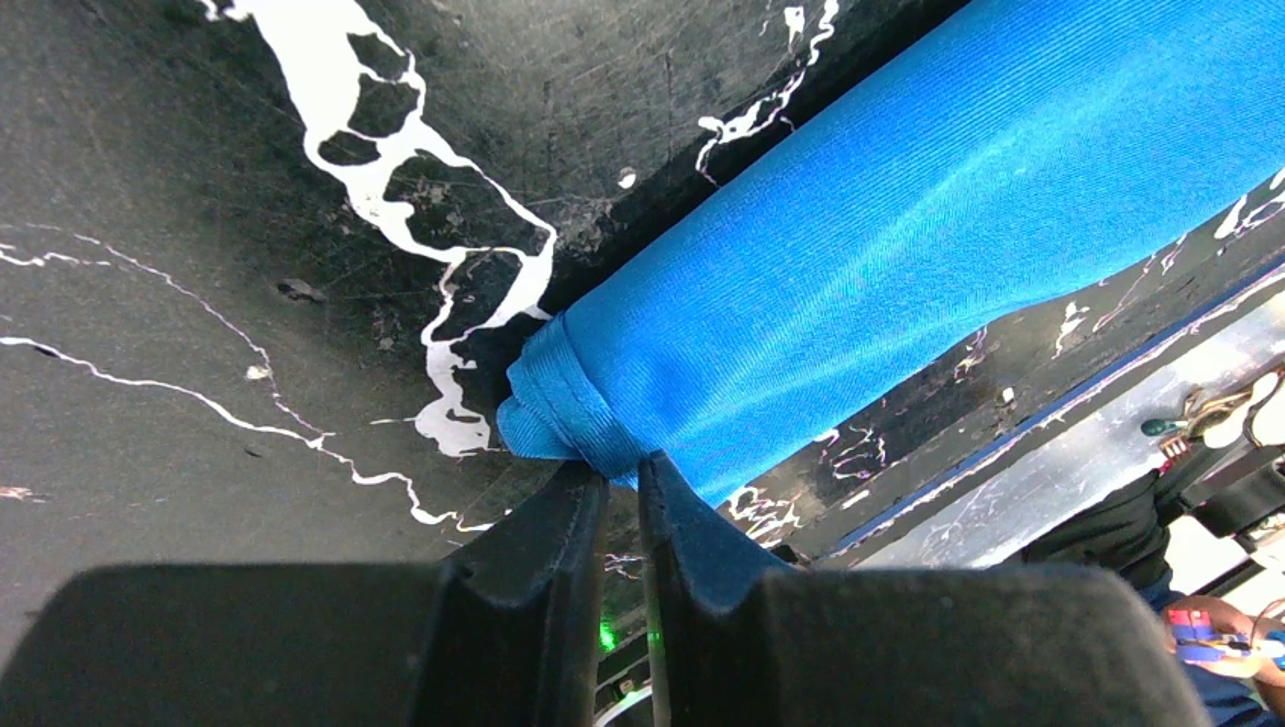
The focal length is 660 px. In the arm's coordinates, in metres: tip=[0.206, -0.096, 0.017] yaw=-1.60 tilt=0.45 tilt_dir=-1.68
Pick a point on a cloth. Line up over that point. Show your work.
Cloth: at (1069, 124)
Where the gripper would land: (612, 434)
Error right in the picture ≈ 0.067 m
Error up in the picture ≈ 0.074 m
Picture right, in the arm's axes = (cos(yaw), sin(yaw)) = (cos(-1.60), sin(-1.60)) = (-0.029, -1.000)
Picture up, in the arm's axes = (-sin(yaw), cos(yaw)) = (1.000, -0.029)
Move = error right * picture right + error up * picture up = 0.067 * (-0.029, -1.000) + 0.074 * (1.000, -0.029) = (0.072, -0.069) m
Goal = tip + move = (0.206, -0.096) + (0.072, -0.069) = (0.278, -0.165) m
Length of the move = sqrt(0.072^2 + (-0.069)^2) = 0.100 m
Lined up before the move (within 0.02 m)? 0.100 >= 0.02, so no
